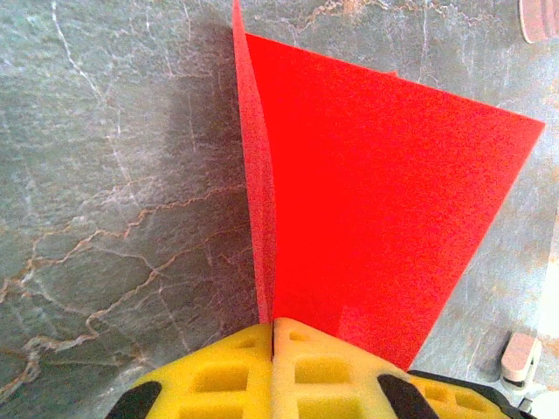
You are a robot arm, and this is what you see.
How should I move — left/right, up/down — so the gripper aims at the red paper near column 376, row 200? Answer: Right: 3.8 centimeters, up: 1.6 centimeters
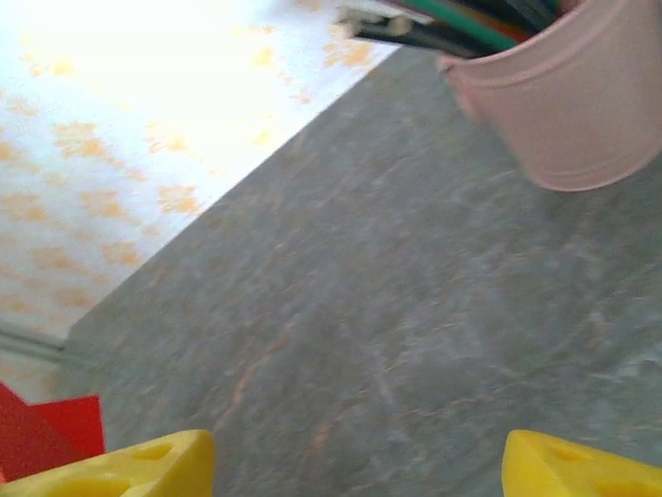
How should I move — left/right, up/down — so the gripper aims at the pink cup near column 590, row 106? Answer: Right: 10.9 centimeters, up: 5.1 centimeters
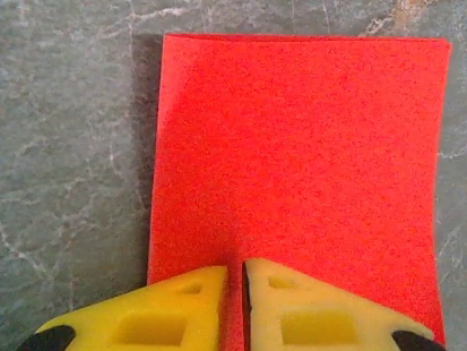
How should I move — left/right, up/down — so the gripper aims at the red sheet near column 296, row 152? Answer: Right: 1.5 centimeters, up: 2.2 centimeters
